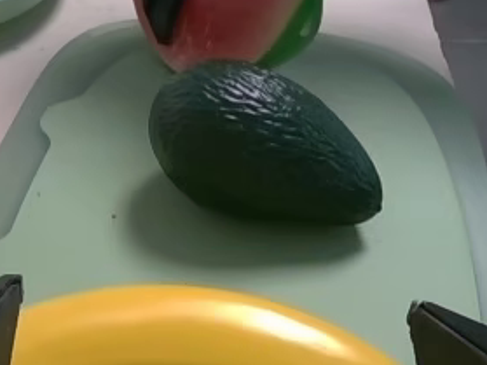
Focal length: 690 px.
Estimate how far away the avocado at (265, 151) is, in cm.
25.5
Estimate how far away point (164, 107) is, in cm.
25.4
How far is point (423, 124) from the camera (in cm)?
32.8
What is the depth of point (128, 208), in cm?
28.0
